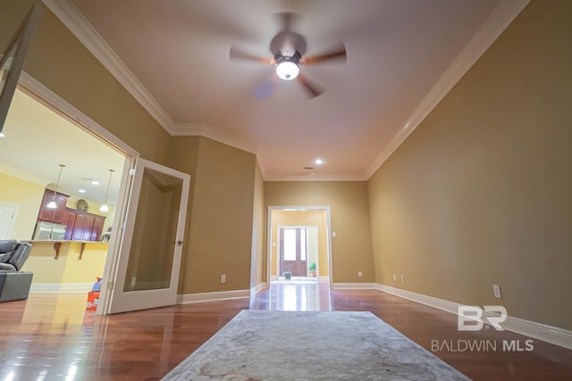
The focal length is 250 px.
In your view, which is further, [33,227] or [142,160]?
[33,227]

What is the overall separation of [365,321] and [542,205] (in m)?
1.69

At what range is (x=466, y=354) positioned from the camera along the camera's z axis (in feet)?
5.12

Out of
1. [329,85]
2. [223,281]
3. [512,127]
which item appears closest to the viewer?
[512,127]

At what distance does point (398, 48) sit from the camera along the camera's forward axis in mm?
2541

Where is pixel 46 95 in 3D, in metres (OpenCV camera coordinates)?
(-1.99, -0.80, 2.06)

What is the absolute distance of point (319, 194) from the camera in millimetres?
6281

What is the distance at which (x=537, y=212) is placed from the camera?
1.88 metres

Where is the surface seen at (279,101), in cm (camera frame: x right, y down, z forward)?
(-9, -123, 341)

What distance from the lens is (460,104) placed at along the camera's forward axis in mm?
2783

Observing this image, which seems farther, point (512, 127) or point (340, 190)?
point (340, 190)

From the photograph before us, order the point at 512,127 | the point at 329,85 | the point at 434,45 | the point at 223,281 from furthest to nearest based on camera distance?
the point at 223,281
the point at 329,85
the point at 434,45
the point at 512,127

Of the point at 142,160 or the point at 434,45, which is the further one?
the point at 142,160

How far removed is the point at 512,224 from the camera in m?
2.10

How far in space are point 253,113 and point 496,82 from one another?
9.30ft

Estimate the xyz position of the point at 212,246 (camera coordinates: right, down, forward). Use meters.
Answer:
(-1.18, 0.90, 3.97)

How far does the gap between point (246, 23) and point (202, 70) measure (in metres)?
0.85

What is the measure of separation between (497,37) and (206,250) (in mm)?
4277

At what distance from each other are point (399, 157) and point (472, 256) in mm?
2253

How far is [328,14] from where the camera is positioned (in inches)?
86.7

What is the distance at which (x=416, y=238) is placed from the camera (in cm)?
376

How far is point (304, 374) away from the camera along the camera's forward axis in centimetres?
125

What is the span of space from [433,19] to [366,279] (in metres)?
5.03
